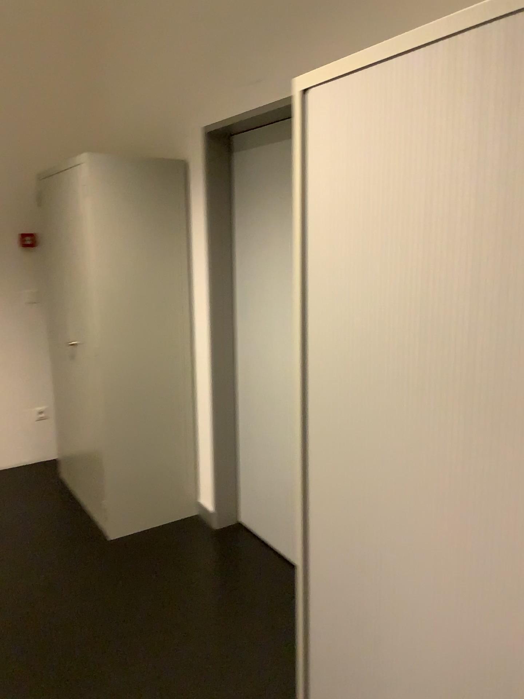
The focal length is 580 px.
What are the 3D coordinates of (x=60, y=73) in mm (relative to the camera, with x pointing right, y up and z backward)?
(-1300, 1735, -3764)

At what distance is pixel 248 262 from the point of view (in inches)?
109

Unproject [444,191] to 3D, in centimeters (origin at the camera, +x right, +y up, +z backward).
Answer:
(35, 29, -111)

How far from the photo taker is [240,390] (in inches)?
116

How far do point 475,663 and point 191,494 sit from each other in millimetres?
2200

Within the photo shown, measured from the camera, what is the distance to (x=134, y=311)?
2.88m

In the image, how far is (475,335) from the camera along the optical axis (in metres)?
1.08

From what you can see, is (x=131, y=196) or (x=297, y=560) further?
(x=131, y=196)

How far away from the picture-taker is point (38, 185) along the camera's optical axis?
3637 millimetres

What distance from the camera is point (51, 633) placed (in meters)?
2.23

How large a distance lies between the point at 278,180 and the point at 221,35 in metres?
0.70

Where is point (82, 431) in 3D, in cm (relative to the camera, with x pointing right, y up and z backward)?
(-98, -49, -319)

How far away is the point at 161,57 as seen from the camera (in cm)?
308

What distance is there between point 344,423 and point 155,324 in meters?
1.71

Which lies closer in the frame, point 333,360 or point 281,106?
point 333,360

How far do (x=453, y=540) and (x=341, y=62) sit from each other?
3.45 feet

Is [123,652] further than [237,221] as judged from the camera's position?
No

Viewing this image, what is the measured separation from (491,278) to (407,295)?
0.21m

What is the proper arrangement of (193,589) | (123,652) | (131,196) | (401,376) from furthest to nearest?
(131,196) > (193,589) > (123,652) > (401,376)

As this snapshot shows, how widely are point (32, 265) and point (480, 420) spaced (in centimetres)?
341

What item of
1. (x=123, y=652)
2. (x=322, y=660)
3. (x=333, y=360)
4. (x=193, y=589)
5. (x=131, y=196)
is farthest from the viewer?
(x=131, y=196)

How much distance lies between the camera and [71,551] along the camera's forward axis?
282 centimetres

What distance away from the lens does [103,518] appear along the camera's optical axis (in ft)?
9.84
